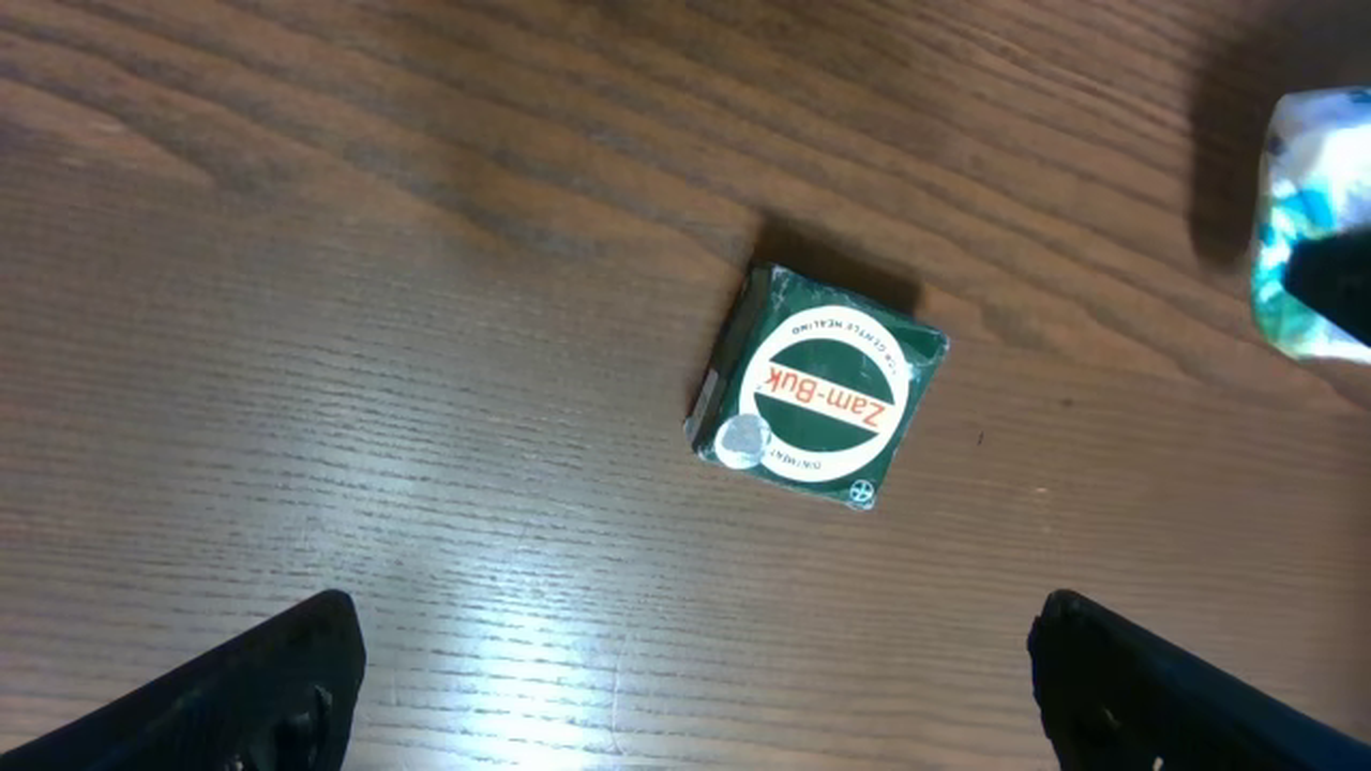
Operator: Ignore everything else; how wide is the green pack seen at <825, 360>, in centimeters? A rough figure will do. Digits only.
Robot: 6
